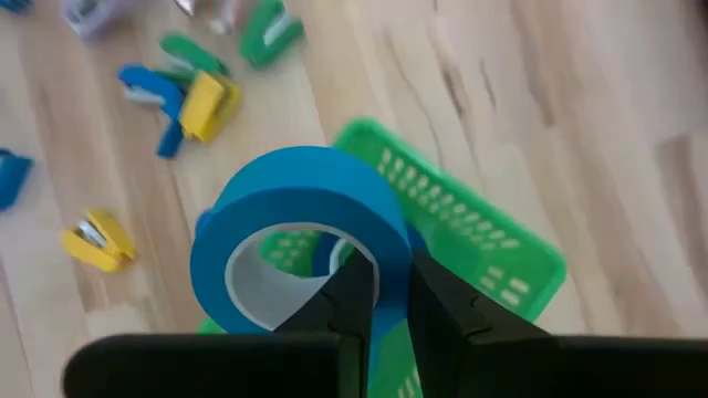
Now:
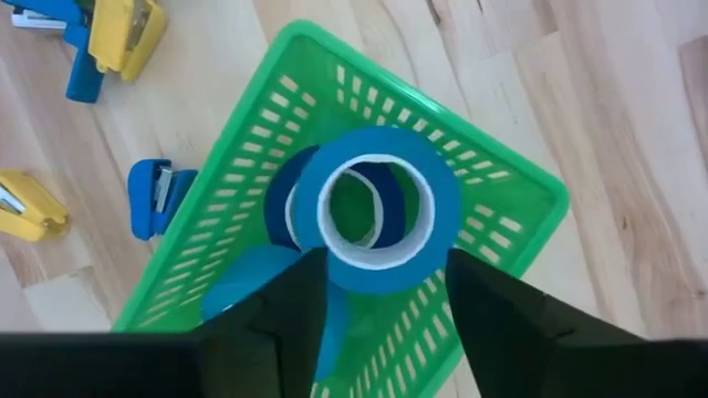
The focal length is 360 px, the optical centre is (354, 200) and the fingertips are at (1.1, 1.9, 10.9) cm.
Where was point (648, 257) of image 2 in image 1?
[640, 320]
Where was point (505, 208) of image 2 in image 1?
[514, 271]
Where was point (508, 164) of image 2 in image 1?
[515, 234]
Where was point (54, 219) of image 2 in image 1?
[127, 254]
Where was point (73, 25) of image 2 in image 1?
[170, 100]
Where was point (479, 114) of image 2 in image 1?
[490, 188]
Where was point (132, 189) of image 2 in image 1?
[198, 234]
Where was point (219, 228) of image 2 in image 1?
[280, 262]
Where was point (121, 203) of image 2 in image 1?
[182, 246]
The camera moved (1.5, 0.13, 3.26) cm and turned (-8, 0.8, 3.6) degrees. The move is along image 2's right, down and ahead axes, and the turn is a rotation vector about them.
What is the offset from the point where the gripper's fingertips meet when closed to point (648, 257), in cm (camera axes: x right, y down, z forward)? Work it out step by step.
Same point in image 1: (640, 320)
Lens distortion: small
With the camera's turn undone = (640, 320) rotated by (8, -0.8, -3.6) degrees = (628, 248)
Parallax in x = 628 - 648 = -20 px
Pixels from centre = 628 - 354 = 274 px
Depth = (focal length * move right - pixels from centre * move ahead) / parallax = (360 * 1.5 - 274 * 3.26) / (-20) = (540 - 893.24) / (-20) = -353.24 / (-20) = 17.7 cm
Right of the camera ≈ 14.7 cm
Down from the camera ≈ 2.8 cm
Offset = (right, down, depth) - fingertips = (14.7, 2.8, 17.7) - (1.1, 1.9, 10.9) = (13.6, 0.9, 6.8) cm
Between the fingers? no
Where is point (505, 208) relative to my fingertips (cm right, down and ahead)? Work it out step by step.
Same point in image 1: (514, 271)
Lens distortion: small
With the camera's turn undone = (514, 271) rotated by (8, -0.8, -3.6) degrees = (508, 210)
Parallax in x = 508 - 505 = 3 px, too small to triangulate
Depth ≈ 13.6 cm
Right of the camera = (x - centre x) * depth / focal length = (505 - 354) * 13.6 / 360 = 5.7 cm
Down from the camera = (y - centre y) * depth / focal length = (208 - 200) * 13.6 / 360 = 0.3 cm
Offset = (right, down, depth) - fingertips = (5.7, 0.3, 13.6) - (1.1, 1.9, 10.9) = (4.6, -1.6, 2.7) cm
Between the fingers? no
